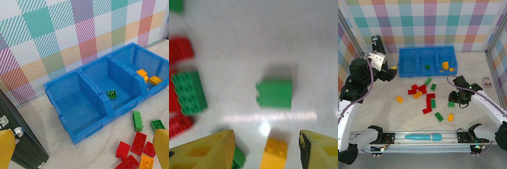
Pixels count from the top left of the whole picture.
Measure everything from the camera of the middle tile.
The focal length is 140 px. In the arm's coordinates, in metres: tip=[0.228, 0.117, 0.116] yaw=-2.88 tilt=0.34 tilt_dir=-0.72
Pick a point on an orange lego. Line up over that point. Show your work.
Orange lego: at (274, 155)
Going straight down, the gripper lands at: (278, 104)
Error right in the image ~ -0.006 m
Error up in the image ~ -0.072 m
Image right, in the arm's axes = (cos(yaw), sin(yaw)) = (cos(-2.88), sin(-2.88)) = (-0.966, -0.259)
Image up, in the arm's axes = (-sin(yaw), cos(yaw)) = (0.259, -0.966)
Move = error right * image right + error up * image up = -0.006 * (-0.966, -0.259) + (-0.072) * (0.259, -0.966) = (-0.013, 0.071) m
Goal = tip + move = (0.228, 0.117) + (-0.013, 0.071) = (0.215, 0.188) m
Length of the move = sqrt((-0.013)**2 + 0.071**2) = 0.072 m
Lined up before moving (within 0.02 m)? 0.072 >= 0.02, so no
